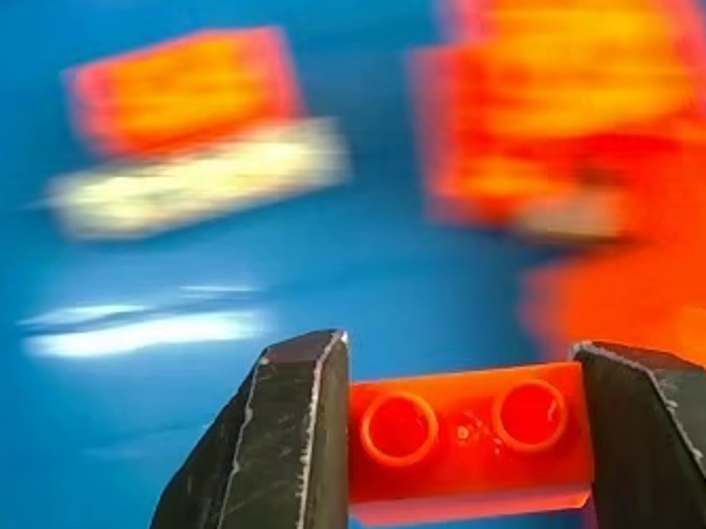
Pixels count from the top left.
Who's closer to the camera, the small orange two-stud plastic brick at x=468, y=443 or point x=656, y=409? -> Point x=656, y=409
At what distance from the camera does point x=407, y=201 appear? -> 0.171 metres
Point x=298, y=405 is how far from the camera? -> 0.081 metres
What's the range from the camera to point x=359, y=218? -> 0.170 metres
